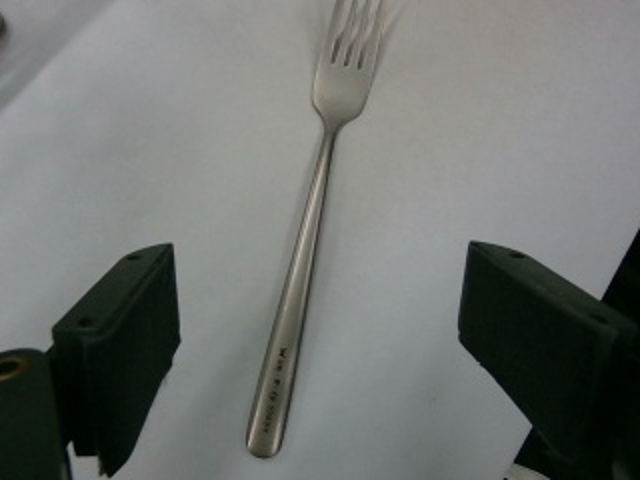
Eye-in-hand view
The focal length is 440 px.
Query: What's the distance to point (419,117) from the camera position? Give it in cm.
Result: 18.9 centimeters
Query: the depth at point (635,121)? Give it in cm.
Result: 20.0 centimeters
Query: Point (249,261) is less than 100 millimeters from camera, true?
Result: no
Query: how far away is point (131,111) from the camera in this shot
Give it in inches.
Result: 6.9 inches
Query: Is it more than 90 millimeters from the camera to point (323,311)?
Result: yes
